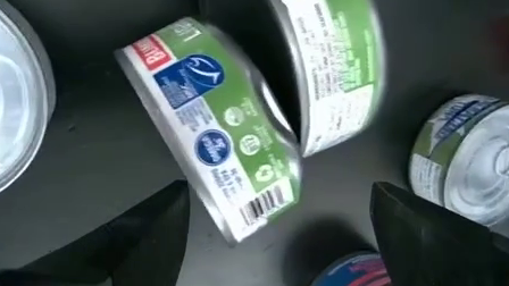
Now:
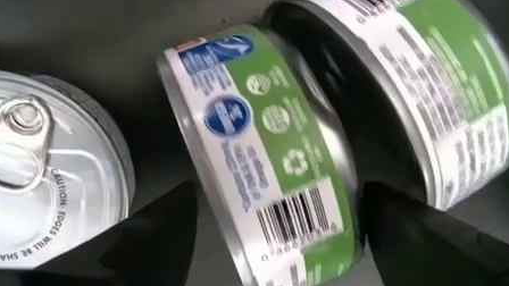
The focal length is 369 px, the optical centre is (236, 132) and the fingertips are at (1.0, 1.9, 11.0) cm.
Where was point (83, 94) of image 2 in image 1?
[5, 2]
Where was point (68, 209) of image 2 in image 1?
out of view
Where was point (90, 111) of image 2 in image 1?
[12, 18]
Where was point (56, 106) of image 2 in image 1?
out of view
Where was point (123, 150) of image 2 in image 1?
[45, 62]
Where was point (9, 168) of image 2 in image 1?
out of view
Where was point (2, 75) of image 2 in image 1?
out of view
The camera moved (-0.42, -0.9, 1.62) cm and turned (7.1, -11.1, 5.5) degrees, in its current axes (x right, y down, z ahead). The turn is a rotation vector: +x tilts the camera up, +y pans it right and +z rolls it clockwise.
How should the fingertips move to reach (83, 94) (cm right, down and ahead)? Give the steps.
Match in image 1: (5, 2)
Lens distortion: small, but the parallax is too slight for a reliable depth
Depth by eye: about 13.8 cm
Right of the camera = (x - centre x) * depth / focal length = (83 - 236) * 13.8 / 369 = -5.7 cm
Down from the camera = (y - centre y) * depth / focal length = (94 - 132) * 13.8 / 369 = -1.4 cm
Offset = (right, down, depth) - fingertips = (-5.7, -1.4, 13.8) - (1.0, 1.9, 11.0) = (-6.7, -3.3, 2.8) cm
Between the fingers? no
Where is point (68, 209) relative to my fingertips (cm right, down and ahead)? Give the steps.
Match in image 1: out of view, so can't triangulate
Depth by eye: about 12.4 cm
Right of the camera = (x - centre x) * depth / focal length = (68 - 236) * 12.4 / 369 = -5.6 cm
Down from the camera = (y - centre y) * depth / focal length = (209 - 132) * 12.4 / 369 = 2.6 cm
Offset = (right, down, depth) - fingertips = (-5.6, 2.6, 12.4) - (1.0, 1.9, 11.0) = (-6.6, 0.7, 1.4) cm
Between the fingers? no
